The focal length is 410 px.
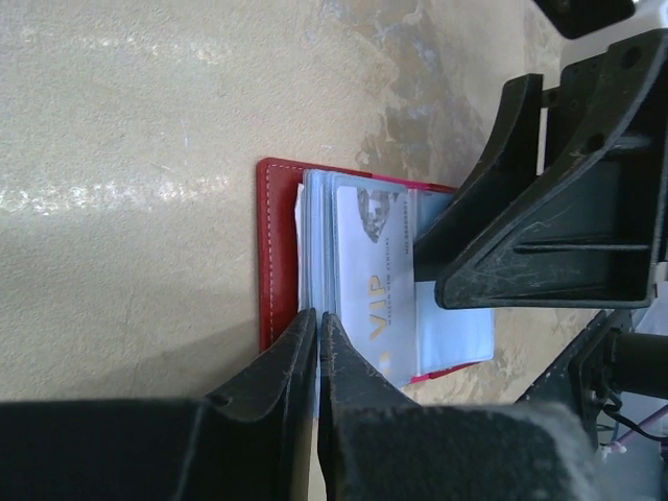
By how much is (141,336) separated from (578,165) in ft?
0.52

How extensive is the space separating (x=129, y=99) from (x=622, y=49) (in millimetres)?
172

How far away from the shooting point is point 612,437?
436mm

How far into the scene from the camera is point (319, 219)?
0.492ft

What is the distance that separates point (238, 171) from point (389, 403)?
102 millimetres

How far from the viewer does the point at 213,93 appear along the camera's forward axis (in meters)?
0.14

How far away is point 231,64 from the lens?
143 mm

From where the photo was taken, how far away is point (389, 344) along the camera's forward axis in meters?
0.18

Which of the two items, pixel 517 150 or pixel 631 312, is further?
pixel 631 312

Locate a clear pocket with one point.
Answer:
(320, 308)

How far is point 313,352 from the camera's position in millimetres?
103

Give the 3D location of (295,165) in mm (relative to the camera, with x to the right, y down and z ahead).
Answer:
(-18, -35, 160)

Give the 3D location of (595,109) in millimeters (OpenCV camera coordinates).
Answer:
(96, -55, 152)

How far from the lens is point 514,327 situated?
29.9 centimetres

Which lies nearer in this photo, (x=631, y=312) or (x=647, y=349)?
(x=647, y=349)

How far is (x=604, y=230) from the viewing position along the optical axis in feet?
0.53

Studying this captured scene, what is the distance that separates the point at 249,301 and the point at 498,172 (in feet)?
0.44

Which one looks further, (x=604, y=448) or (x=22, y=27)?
(x=604, y=448)
